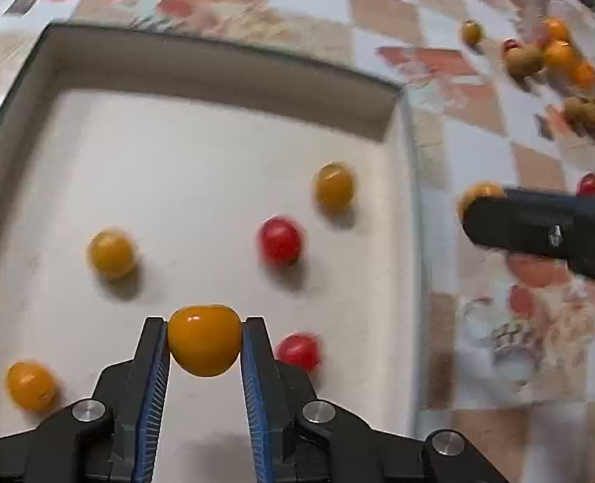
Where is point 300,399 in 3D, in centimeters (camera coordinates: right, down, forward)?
(0.2, 3.5, 9.0)

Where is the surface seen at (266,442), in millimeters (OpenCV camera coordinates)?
(-4, 39, 76)

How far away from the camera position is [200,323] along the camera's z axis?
4.37 inches

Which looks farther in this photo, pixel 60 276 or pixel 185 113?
pixel 185 113

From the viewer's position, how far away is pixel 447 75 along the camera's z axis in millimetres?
298

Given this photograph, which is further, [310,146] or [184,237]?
[310,146]

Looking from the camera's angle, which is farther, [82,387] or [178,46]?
[178,46]

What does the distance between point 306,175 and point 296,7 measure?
14.7 centimetres

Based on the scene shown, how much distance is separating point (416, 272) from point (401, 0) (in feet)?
0.856

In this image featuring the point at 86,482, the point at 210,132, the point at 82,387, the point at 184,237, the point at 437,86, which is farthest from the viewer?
the point at 437,86

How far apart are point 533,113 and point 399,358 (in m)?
0.262

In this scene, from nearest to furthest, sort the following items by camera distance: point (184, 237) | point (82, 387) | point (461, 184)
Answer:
point (82, 387) < point (184, 237) < point (461, 184)

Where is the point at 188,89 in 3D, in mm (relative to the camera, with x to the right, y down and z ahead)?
(-60, -87, 226)

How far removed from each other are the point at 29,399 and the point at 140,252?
0.276 ft

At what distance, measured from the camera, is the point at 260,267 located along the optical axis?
200 mm

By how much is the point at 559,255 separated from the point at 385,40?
23.0 centimetres

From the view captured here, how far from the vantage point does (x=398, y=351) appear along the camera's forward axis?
0.189 meters

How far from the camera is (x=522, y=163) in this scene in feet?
0.949

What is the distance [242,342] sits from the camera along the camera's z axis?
116 mm

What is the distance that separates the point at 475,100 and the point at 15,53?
0.330m

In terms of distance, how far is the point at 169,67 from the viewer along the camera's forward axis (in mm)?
220

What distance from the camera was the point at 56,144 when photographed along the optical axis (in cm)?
19.2

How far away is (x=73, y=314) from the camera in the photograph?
0.544 feet
